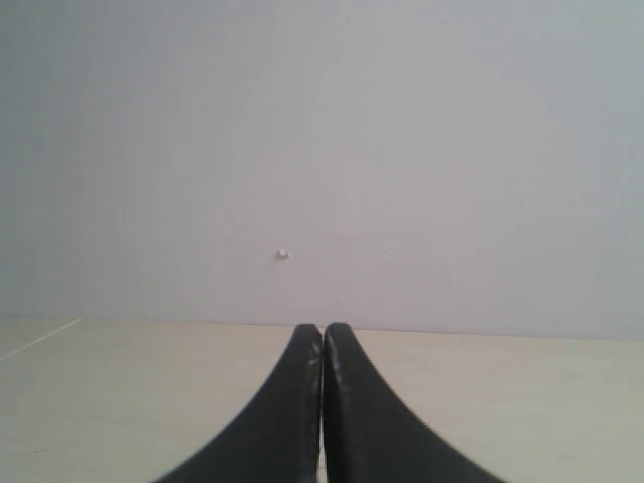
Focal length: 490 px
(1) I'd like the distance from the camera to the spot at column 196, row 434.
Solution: Its depth is about 55.3cm.
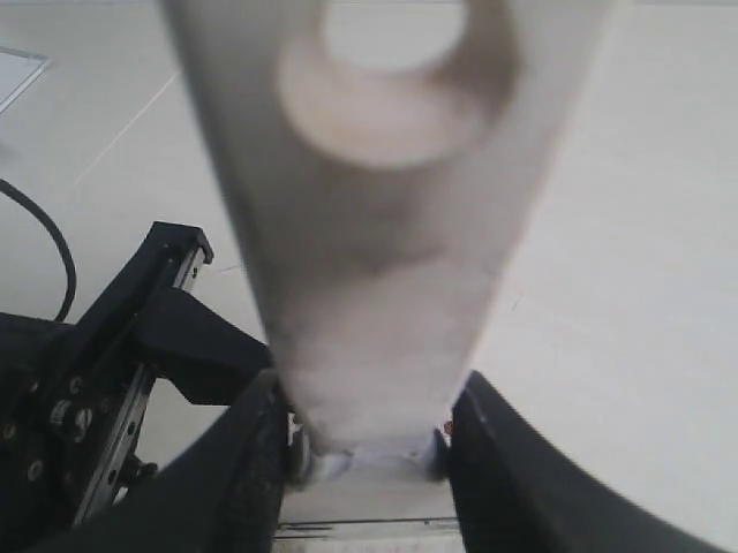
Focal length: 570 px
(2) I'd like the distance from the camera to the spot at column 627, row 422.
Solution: Its depth is about 29.4cm.
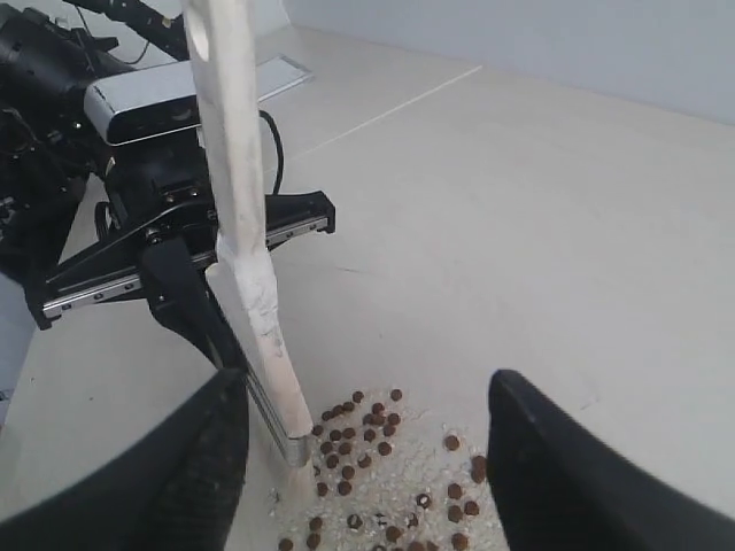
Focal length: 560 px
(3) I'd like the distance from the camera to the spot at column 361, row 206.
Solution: Its depth is about 61.3cm.
